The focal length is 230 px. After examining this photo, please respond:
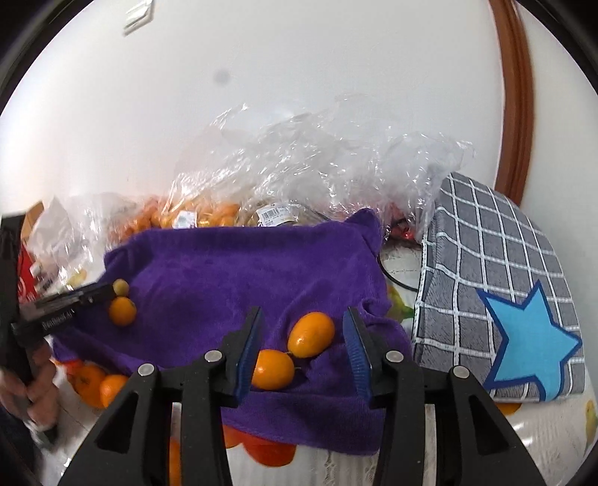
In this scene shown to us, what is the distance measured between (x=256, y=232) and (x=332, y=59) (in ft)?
1.08

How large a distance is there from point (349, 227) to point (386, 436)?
0.808 feet

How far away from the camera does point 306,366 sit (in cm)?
16.3

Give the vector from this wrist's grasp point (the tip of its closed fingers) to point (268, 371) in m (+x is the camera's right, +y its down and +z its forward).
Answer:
(-0.025, 0.044, 0.013)

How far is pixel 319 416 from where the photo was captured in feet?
0.36

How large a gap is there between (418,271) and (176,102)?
51.3 cm

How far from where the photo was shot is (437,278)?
0.638 feet

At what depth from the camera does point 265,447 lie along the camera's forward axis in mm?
115

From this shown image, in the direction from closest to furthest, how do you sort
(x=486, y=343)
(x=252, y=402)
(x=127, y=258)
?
1. (x=252, y=402)
2. (x=486, y=343)
3. (x=127, y=258)

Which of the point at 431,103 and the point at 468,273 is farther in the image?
the point at 431,103

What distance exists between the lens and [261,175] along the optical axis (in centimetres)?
35.4

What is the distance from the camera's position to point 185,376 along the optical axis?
6.2 cm

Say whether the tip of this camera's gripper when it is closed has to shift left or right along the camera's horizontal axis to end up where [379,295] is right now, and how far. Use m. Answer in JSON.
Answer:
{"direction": "right", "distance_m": 0.063}

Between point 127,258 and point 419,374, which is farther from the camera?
point 127,258

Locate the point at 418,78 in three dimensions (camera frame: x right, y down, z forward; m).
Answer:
(0.211, -0.321, 0.290)

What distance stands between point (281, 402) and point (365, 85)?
44.8 centimetres

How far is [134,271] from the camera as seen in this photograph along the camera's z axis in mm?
267

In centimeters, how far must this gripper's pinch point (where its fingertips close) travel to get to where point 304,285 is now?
11.5

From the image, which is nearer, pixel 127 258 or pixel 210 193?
pixel 127 258

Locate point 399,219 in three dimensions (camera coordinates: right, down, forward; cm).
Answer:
(13.7, -4.9, 30.5)

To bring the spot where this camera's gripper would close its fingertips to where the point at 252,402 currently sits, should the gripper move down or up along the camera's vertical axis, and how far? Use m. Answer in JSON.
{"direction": "down", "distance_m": 0.054}

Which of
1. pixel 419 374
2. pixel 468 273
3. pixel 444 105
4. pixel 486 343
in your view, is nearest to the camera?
pixel 419 374

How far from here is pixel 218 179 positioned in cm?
36.8

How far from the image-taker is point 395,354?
0.07 m

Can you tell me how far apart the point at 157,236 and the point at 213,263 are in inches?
4.51

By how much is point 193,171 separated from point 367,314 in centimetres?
38.3

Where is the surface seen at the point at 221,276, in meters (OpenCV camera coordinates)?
(-0.098, 0.027, 0.265)
